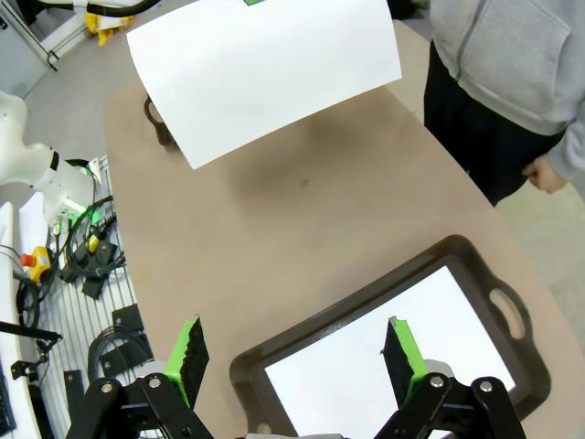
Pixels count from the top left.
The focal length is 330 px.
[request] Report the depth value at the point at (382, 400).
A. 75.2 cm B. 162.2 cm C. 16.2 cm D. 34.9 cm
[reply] D. 34.9 cm
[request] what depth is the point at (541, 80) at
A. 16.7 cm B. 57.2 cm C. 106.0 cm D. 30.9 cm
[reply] D. 30.9 cm
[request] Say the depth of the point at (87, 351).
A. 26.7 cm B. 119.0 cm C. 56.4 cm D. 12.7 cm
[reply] C. 56.4 cm
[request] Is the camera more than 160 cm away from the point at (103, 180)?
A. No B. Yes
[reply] A. No
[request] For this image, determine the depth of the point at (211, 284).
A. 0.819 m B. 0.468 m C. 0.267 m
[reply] B. 0.468 m
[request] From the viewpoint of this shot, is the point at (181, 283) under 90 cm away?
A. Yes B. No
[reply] A. Yes
